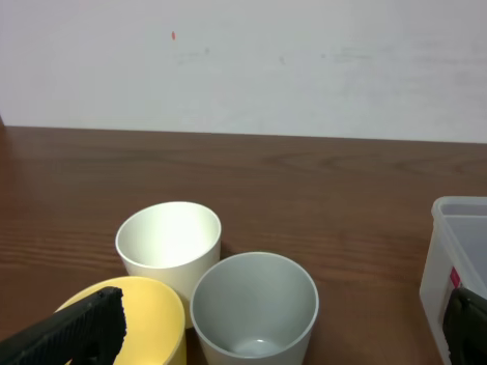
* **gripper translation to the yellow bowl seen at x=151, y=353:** left by 89 millimeters, down by 135 millimeters and forward by 88 millimeters
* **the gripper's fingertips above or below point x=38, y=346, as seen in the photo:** above
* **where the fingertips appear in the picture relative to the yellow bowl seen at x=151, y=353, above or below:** above
